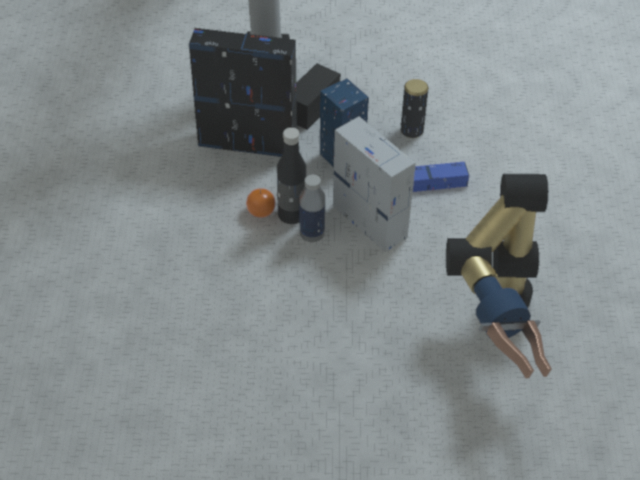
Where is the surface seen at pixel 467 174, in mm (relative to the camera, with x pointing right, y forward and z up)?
(311, 2444, 138)

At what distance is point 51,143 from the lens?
2.539 metres

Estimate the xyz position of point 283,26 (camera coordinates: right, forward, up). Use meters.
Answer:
(-0.089, 2.816, 0.519)

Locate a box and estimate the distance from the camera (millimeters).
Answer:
(243, 90), 2392 millimeters

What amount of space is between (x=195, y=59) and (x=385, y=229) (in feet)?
1.699

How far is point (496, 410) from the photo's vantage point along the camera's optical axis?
2102mm

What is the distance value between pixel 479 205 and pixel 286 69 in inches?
19.53

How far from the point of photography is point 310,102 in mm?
2530

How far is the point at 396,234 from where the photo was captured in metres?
2.332

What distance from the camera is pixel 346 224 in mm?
2395

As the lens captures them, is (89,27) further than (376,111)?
Yes

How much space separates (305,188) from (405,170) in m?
0.207

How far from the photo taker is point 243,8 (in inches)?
112.59

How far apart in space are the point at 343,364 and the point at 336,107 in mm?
542

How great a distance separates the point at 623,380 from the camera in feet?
7.051

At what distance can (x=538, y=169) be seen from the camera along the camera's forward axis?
8.226 feet

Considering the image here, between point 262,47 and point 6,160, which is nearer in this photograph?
point 262,47

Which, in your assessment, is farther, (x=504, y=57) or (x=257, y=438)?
(x=504, y=57)
